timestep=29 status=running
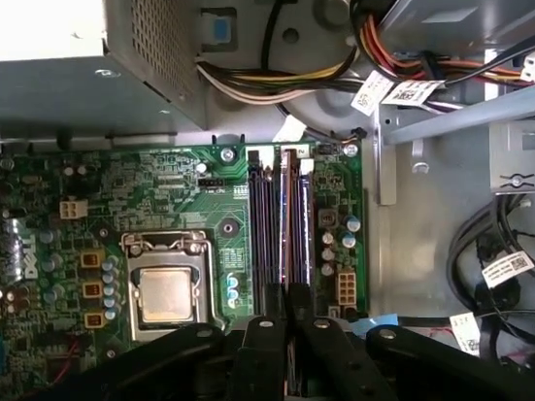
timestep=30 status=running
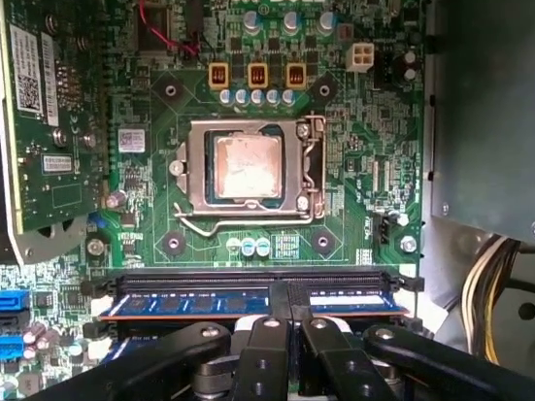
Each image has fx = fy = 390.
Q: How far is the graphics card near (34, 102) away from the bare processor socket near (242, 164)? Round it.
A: About 9 cm.
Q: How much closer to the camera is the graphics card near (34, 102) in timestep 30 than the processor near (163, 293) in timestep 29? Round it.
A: 10 cm.
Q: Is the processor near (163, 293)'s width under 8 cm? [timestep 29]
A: Yes.
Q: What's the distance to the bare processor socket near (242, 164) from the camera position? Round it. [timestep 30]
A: About 18 cm.
